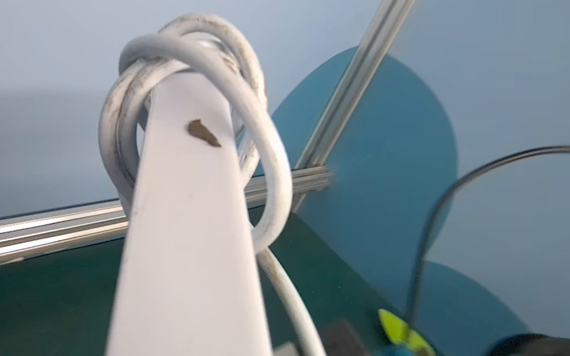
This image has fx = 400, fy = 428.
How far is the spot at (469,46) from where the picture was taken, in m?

0.662 m

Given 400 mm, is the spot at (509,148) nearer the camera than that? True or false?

False

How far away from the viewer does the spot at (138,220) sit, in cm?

6.6 cm

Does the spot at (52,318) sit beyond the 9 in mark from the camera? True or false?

True

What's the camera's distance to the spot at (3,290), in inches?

14.8 in

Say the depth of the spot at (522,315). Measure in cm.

66.1 cm

